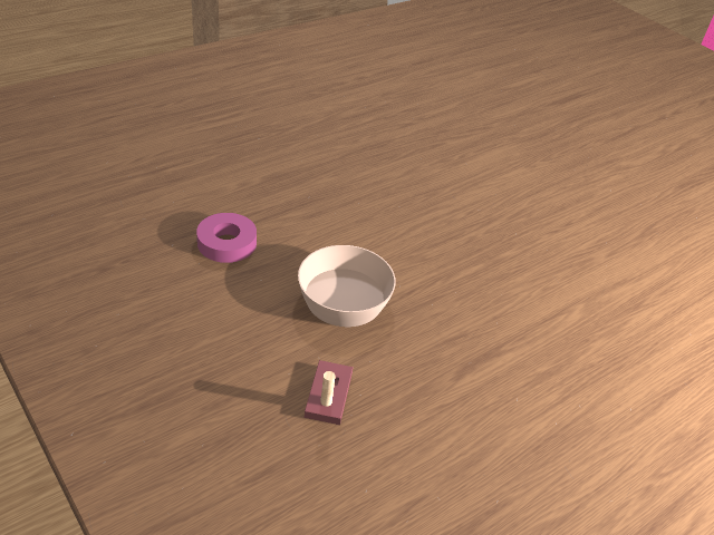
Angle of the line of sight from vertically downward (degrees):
48
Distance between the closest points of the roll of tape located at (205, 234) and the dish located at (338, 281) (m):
0.078
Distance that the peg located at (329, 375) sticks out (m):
0.040
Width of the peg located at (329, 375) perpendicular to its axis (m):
0.011
